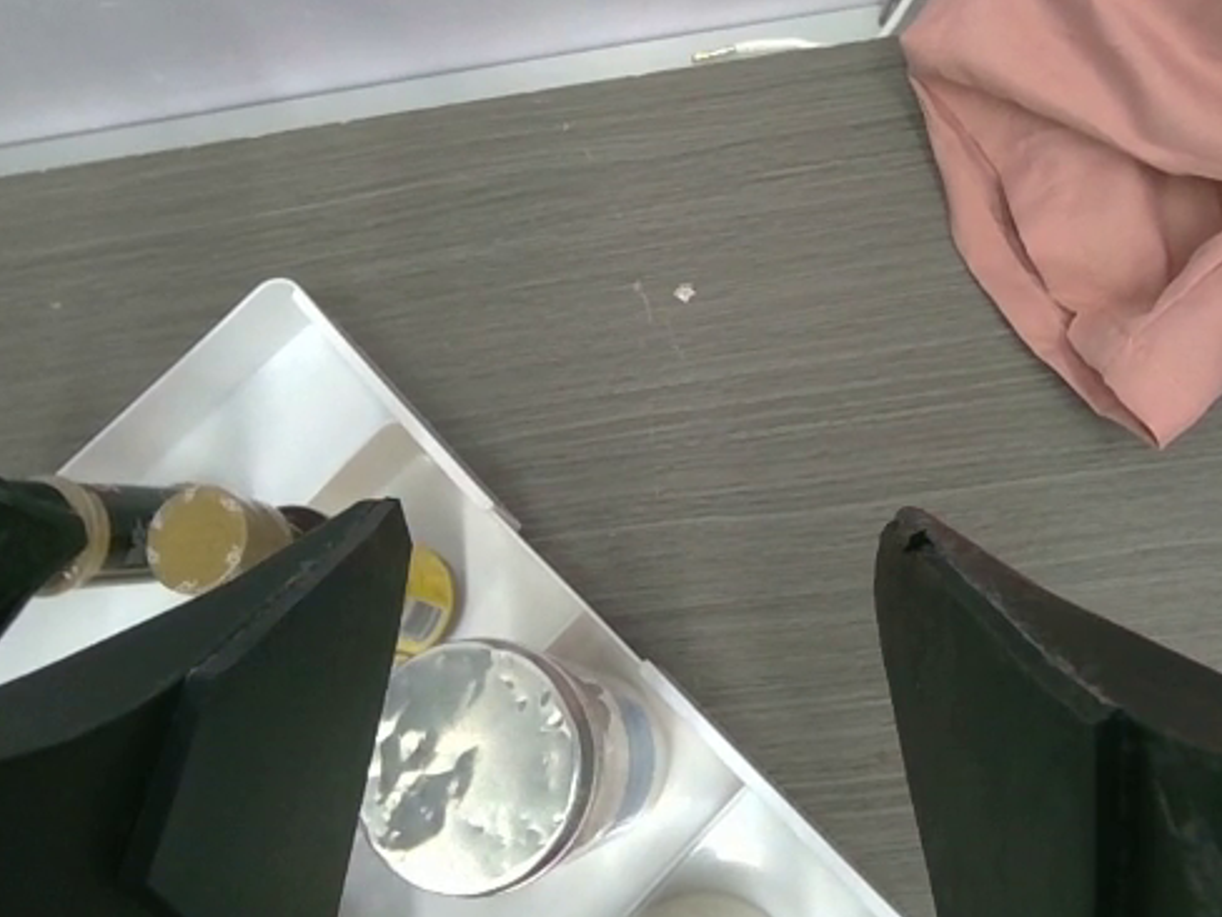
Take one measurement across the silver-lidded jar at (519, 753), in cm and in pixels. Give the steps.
Real size ~ 5.2 cm
Endpoints: (490, 892), (540, 656)
Apparent size = sqrt((540 - 490)**2 + (892 - 656)**2) = 241 px
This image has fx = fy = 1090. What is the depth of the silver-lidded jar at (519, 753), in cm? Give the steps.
Depth = focal length * real size / apparent size = 1090 * 5.2 / 241 = 23.5 cm
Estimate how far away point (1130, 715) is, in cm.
7.5
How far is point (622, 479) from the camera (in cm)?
42.2
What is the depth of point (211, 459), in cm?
44.7
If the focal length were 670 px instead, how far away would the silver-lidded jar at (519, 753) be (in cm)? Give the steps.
Depth = focal length * real size / apparent size = 670 * 5.2 / 241 = 14.5 cm
